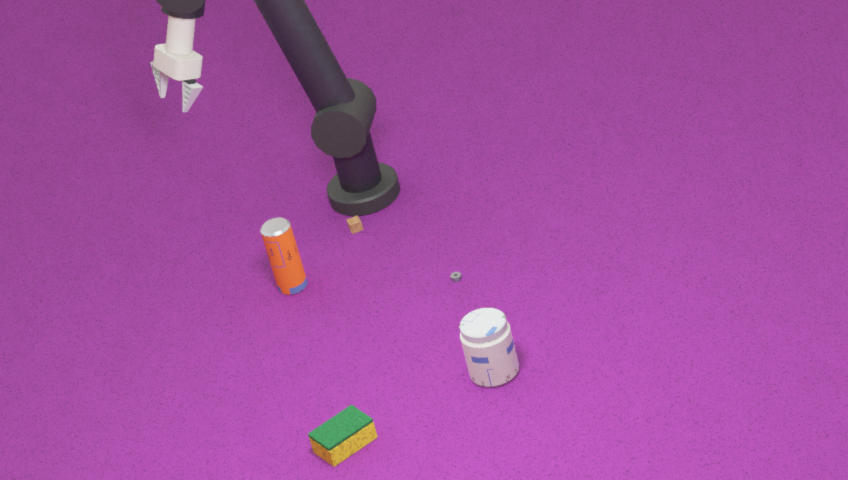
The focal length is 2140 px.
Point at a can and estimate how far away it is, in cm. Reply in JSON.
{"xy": [284, 256], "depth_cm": 367.3}
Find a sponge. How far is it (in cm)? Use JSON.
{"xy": [342, 435], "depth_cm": 331.6}
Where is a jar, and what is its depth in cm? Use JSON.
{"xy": [488, 347], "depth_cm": 334.8}
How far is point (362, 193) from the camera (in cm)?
387.7
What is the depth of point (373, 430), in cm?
334.4
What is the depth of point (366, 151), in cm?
384.5
